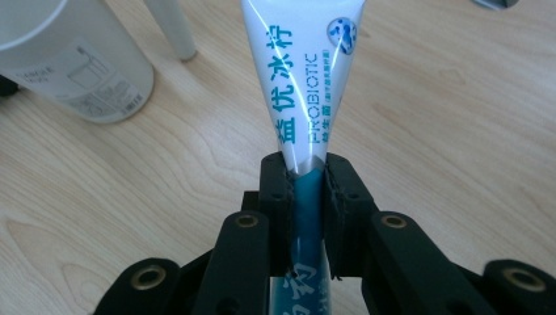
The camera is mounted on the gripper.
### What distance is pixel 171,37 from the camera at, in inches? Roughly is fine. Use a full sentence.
In this image, the depth of pixel 171,37 is roughly 8 inches.

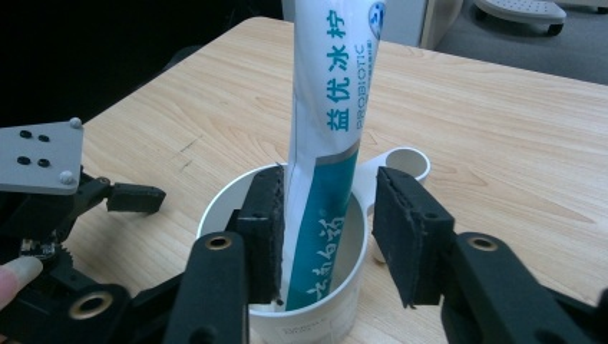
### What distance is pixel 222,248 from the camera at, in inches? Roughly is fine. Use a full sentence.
In this image, the depth of pixel 222,248 is roughly 3 inches.

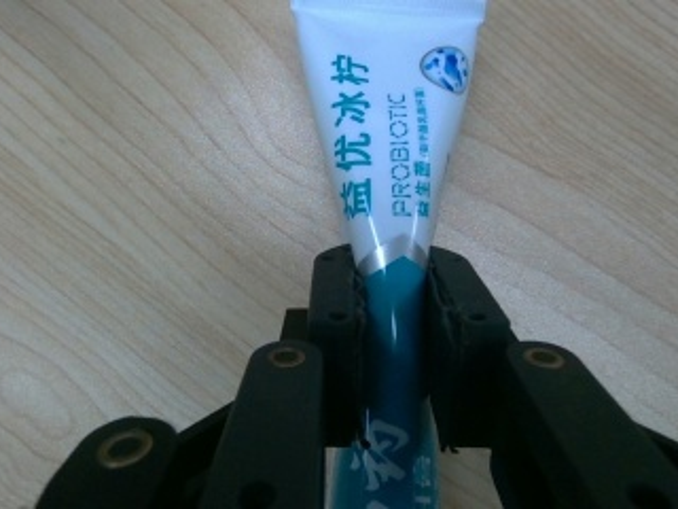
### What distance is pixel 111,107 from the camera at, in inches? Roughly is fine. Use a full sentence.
In this image, the depth of pixel 111,107 is roughly 5 inches.

